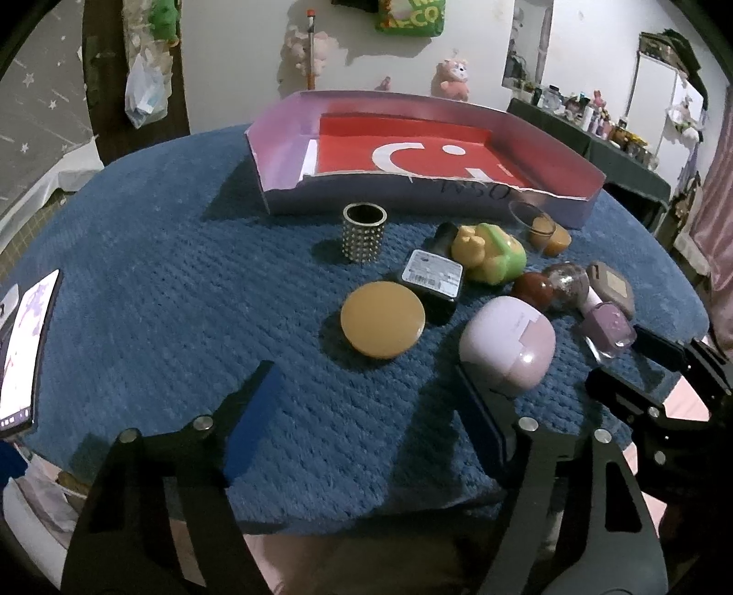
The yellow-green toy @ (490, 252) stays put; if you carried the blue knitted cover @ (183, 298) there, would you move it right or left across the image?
right
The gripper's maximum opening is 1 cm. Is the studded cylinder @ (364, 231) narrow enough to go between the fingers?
no
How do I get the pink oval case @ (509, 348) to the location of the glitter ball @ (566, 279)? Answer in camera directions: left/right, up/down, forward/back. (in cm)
right: 6.2 cm, up: 3.2 cm, forward: 3.3 cm
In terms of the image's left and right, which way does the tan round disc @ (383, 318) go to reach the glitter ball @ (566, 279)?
right
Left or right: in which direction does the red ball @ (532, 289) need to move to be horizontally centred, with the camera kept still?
left
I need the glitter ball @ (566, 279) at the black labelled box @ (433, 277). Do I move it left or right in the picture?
left
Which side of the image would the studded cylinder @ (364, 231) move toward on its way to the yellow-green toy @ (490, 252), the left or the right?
right
